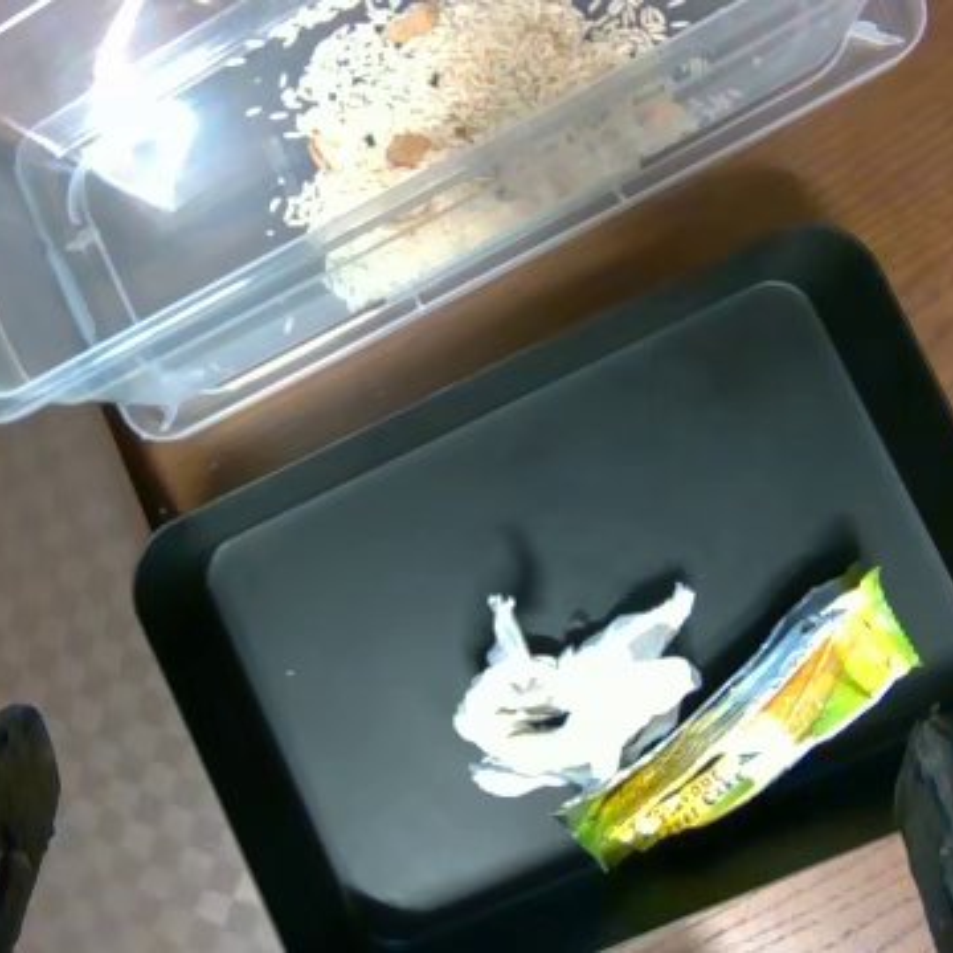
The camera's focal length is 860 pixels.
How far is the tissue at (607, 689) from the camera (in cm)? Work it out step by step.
Physical size ≈ 8.2 cm
Endpoints: (462, 701), (699, 682)
Size in pixels = √((699 - 462)² + (701 - 682)²) = 238 px
Distance = focal length · physical size / size in pixels = 860 · 8.2 / 238 = 29.6 cm
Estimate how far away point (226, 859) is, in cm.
32.6
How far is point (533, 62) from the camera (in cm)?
31.4
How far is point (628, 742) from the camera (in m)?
0.297
